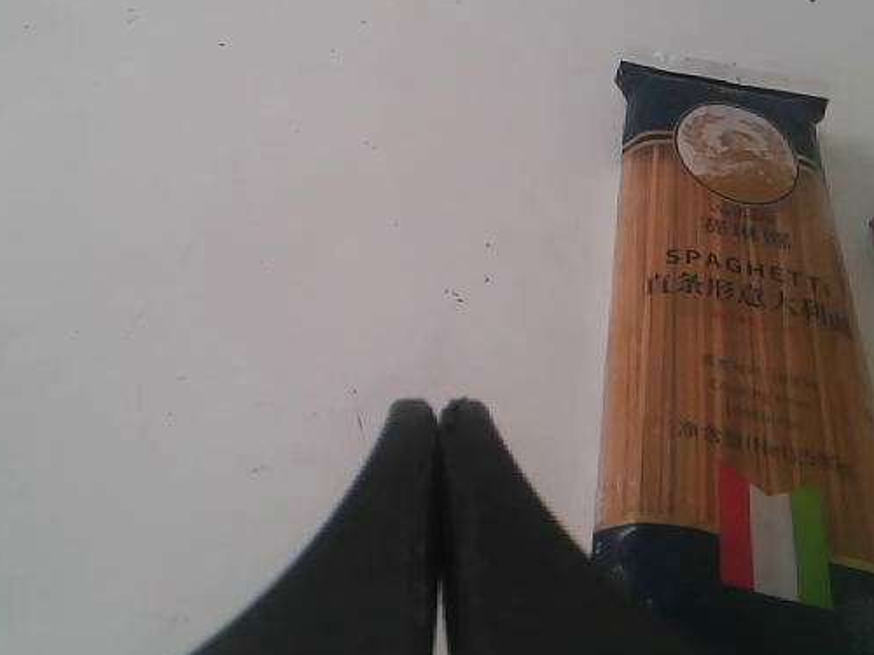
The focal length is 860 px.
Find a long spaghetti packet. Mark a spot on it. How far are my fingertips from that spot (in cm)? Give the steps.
Where the fingertips would meet: at (438, 463), depth ~ 12.0 cm
Long spaghetti packet: at (745, 516), depth ~ 24.2 cm
Forward = object depth - fingertip depth = 24.2 - 12.0 = 12.2 cm
Right of the fingertips ~ 8.7 cm
Down from the fingertips ~ 4.7 cm
Distance = sqrt(forward**2 + right**2 + down**2) = sqrt(12.2**2 + 8.7**2 + 4.7**2) = 15.7 cm
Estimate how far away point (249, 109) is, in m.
0.42
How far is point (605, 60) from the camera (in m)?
0.48
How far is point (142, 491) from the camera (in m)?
0.26
